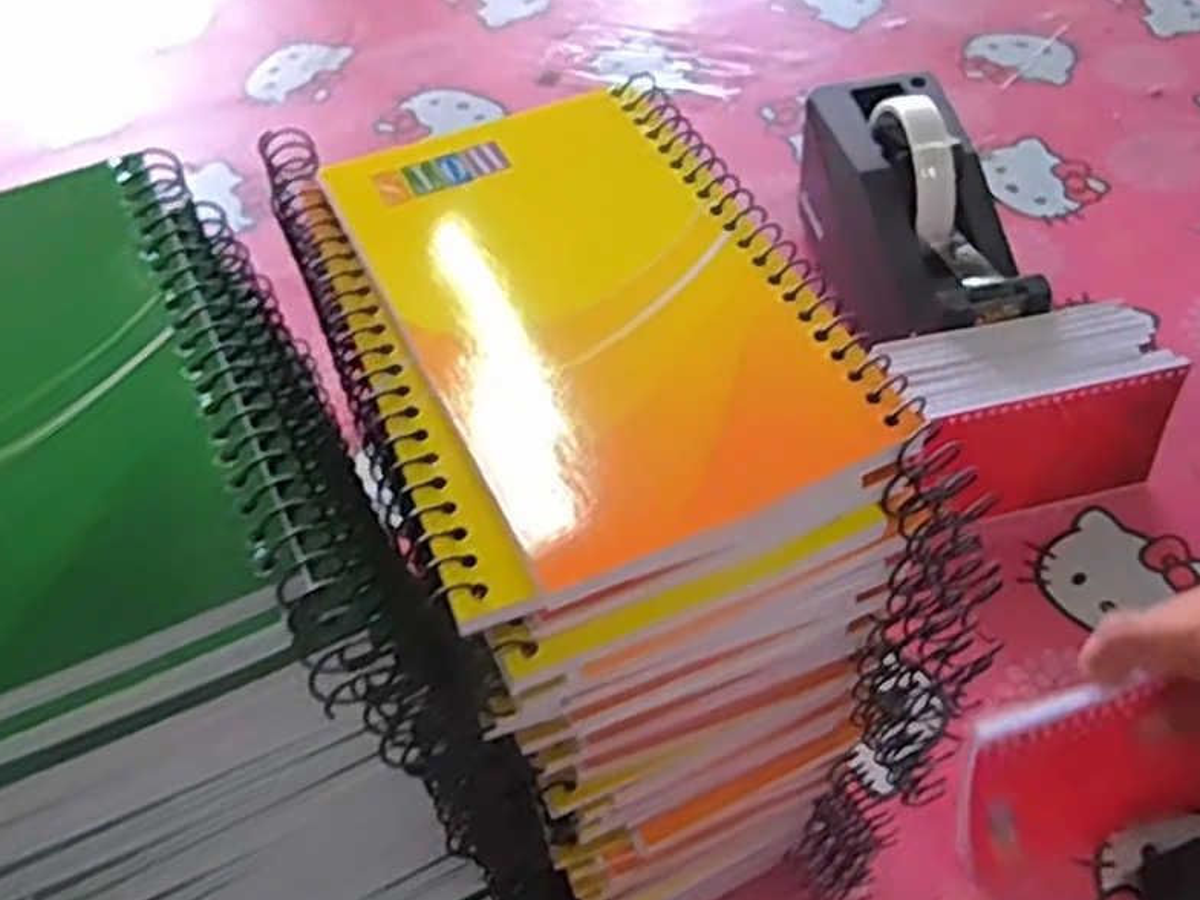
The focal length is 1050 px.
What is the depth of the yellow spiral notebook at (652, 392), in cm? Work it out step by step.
Edges: (446, 596), (921, 417)
Physical span ≈ 10.9 cm
Span in the image = sqrt((921 - 446)^2 + (596 - 417)^2) = 508 px
Distance = focal length * physical span / span in the image = 1050 * 10.9 / 508 = 22.5 cm
